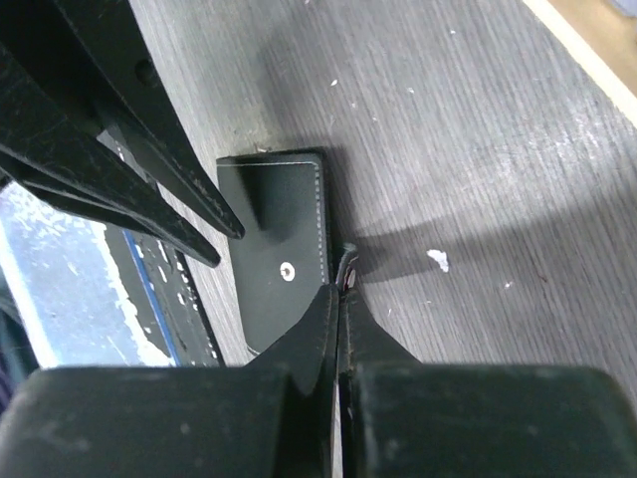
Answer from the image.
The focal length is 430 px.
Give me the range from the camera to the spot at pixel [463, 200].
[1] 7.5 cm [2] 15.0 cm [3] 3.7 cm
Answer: 2
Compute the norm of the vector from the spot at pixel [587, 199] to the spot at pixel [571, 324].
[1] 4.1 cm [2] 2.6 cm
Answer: 1
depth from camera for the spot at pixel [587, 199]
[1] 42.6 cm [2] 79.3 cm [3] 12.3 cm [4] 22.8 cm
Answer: 3
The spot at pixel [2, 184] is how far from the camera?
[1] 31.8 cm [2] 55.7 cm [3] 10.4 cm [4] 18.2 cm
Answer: 4
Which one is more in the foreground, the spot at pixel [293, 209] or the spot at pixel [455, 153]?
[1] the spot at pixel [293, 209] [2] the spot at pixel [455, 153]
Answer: 2
